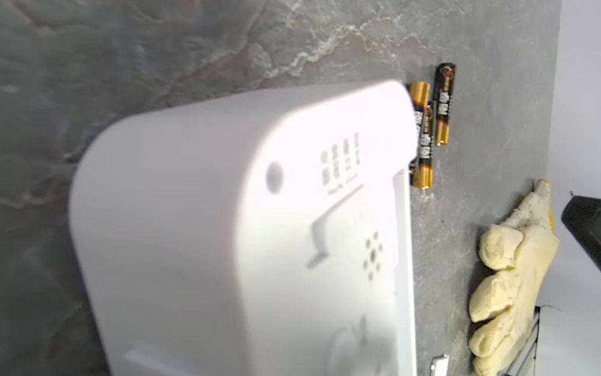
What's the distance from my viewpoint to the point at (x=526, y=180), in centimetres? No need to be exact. 47 cm
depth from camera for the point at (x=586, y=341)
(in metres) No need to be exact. 0.64 m
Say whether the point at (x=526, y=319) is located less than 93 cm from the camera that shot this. Yes
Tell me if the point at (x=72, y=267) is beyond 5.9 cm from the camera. Yes
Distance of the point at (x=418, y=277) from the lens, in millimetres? 237 mm
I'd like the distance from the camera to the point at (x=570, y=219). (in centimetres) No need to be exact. 19 cm
